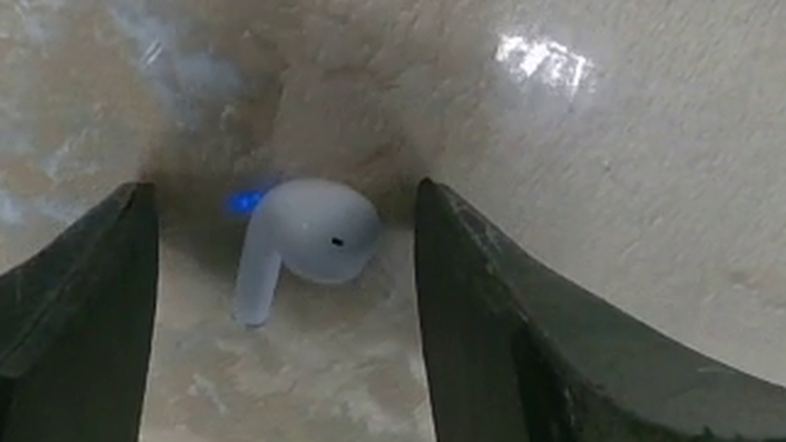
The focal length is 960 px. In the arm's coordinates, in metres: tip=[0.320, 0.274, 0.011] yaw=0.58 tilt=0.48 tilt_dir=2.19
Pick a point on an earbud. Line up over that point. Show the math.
Earbud: pixel (313, 230)
Spot straight below the gripper: (283, 203)
Offset right in the picture ≈ 0.004 m
Offset up in the picture ≈ -0.004 m
Picture right, in the arm's axes = (cos(yaw), sin(yaw)) = (cos(0.58), sin(0.58)) = (0.836, 0.548)
Picture up, in the arm's axes = (-sin(yaw), cos(yaw)) = (-0.548, 0.836)
Move = offset right × picture right + offset up × picture up = 0.004 × (0.836, 0.548) + (-0.004) × (-0.548, 0.836) = (0.006, -0.001) m
New position = tip + move = (0.320, 0.274) + (0.006, -0.001) = (0.326, 0.273) m
Distance to move = √(0.006² + (-0.001)²) = 0.006 m
Lined up before moving (within 0.02 m)? 0.006 < 0.02, so yes
